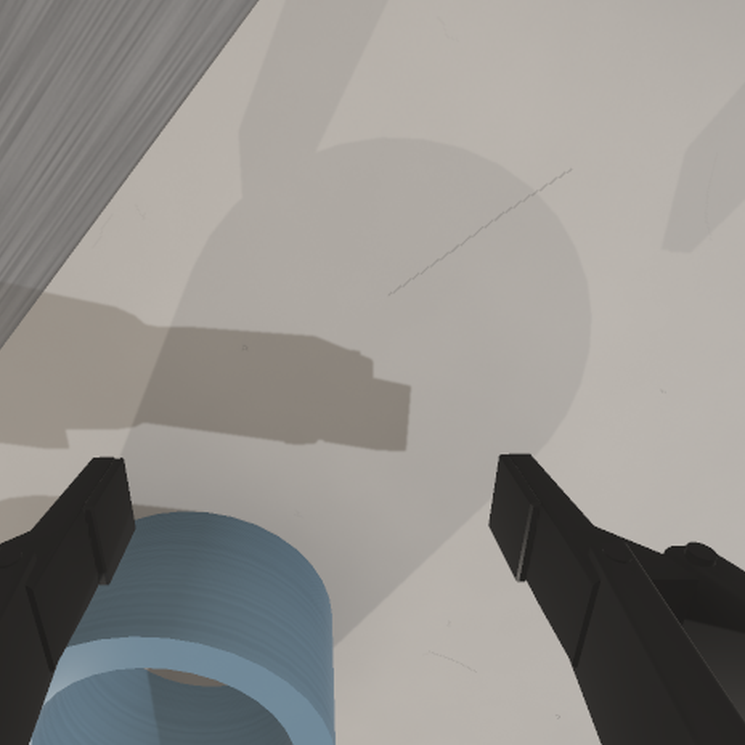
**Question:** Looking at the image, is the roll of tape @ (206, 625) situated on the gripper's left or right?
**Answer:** Left.

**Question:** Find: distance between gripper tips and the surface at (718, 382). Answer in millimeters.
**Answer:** 125 mm.

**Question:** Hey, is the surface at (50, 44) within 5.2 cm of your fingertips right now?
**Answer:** No.

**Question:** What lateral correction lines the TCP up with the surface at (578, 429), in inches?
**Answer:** Right by 3.3 in.

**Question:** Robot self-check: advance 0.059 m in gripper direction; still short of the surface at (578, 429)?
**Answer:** No.

